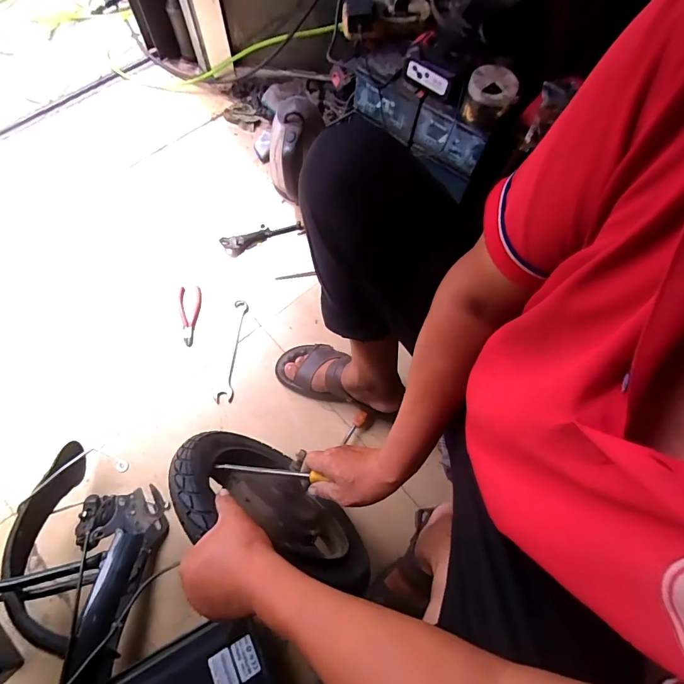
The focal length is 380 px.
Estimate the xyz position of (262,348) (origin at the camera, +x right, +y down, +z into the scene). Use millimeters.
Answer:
(-181, 15, 876)

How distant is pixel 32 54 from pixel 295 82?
0.843 m

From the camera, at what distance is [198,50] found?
1.082 metres

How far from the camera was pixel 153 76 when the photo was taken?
1.147 meters

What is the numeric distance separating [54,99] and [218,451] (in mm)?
1197

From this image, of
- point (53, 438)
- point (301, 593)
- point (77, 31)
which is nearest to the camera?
point (301, 593)

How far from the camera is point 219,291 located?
91.1 centimetres

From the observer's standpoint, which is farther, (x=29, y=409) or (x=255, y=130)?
(x=255, y=130)

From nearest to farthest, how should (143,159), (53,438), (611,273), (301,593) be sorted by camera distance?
1. (611,273)
2. (301,593)
3. (53,438)
4. (143,159)

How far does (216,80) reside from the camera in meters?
1.106

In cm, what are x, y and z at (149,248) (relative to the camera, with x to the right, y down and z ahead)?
(-45.9, -22.3, 91.8)

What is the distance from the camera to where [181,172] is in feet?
3.415

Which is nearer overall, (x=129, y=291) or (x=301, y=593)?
(x=301, y=593)

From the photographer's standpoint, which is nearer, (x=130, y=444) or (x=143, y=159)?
(x=130, y=444)

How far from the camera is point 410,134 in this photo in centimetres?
83.8

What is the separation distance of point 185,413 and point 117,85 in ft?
3.279

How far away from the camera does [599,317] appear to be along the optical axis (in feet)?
0.702

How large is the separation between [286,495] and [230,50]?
1.108 meters

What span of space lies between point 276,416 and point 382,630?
0.557m

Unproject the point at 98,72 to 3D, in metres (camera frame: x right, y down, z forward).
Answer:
(-0.723, -0.800, 1.144)

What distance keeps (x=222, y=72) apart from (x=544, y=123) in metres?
0.866

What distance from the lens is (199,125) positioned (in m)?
1.115

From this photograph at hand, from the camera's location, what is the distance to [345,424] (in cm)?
83.1
